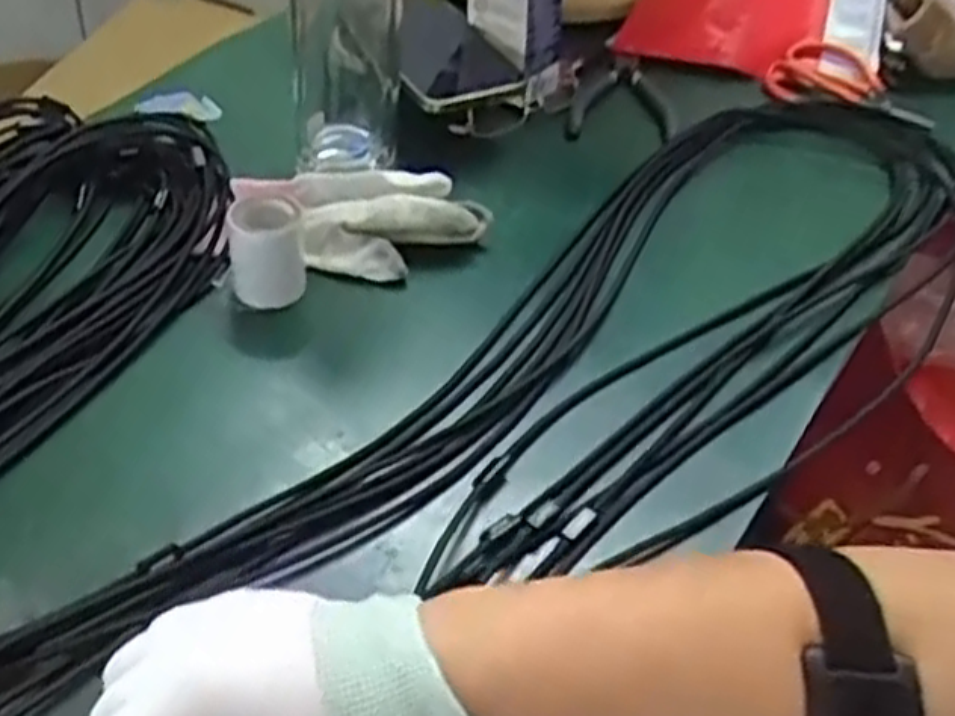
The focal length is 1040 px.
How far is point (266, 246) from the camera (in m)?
0.552
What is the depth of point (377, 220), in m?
0.602
